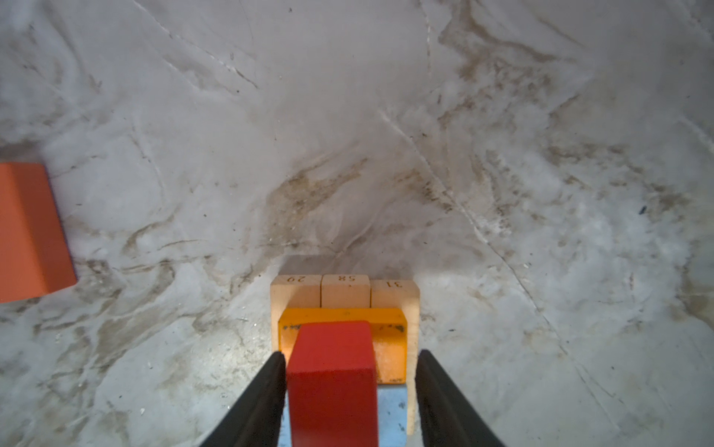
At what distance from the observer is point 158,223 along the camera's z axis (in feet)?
0.43

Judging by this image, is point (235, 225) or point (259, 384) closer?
point (259, 384)

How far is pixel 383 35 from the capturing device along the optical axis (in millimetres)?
125

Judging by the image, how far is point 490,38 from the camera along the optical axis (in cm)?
12.6

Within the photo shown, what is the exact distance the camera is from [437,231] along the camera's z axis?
0.14 meters

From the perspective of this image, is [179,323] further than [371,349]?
Yes

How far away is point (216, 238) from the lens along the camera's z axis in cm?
13.4

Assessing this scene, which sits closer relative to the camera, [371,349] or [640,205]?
[371,349]

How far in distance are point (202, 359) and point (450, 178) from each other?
166mm

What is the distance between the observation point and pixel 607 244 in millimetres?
140

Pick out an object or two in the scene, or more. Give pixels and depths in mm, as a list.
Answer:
- orange block [390, 348]: 112 mm
- red block [332, 371]: 79 mm

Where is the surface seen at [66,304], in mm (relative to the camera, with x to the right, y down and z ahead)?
(-155, 42, 136)

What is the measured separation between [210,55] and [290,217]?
0.08m

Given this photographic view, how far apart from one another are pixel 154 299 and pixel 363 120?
14.4cm

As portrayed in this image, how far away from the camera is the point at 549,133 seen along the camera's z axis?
0.13 meters

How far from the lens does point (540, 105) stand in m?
0.13

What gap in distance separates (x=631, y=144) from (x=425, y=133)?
0.11 m

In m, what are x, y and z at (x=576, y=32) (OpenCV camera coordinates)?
(0.114, -0.089, 0.127)
